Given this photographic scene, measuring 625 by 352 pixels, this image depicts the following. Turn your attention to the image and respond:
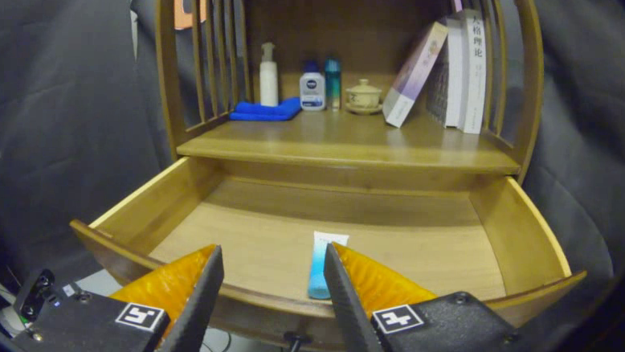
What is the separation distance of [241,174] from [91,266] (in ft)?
3.753

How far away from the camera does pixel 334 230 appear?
0.381 m

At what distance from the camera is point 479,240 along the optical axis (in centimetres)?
32.1

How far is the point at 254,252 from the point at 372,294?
0.260 meters

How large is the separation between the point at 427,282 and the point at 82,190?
130.3 cm

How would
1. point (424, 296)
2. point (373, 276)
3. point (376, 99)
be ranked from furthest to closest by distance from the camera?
point (376, 99) > point (373, 276) > point (424, 296)

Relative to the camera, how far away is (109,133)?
2.974ft

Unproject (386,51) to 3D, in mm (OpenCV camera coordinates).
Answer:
(191, -339, 546)

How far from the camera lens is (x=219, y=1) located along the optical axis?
0.403 metres

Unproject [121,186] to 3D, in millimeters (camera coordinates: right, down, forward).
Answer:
(-939, 96, 1034)

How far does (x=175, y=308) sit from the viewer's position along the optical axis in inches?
3.12

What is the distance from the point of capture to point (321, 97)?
0.597 m

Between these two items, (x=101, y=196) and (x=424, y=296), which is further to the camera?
(x=101, y=196)

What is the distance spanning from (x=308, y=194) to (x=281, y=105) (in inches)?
10.87

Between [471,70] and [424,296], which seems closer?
[424,296]

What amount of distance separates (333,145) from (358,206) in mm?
131

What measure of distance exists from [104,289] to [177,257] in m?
1.011

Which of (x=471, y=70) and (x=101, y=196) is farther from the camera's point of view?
(x=101, y=196)

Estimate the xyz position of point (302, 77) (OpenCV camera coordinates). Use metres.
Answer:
(-0.020, -0.271, 0.583)

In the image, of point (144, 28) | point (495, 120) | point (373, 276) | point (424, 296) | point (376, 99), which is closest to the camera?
point (424, 296)

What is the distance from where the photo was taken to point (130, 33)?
2.675 ft

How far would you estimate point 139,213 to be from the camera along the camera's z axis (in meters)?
0.287

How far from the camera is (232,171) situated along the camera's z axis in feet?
1.656
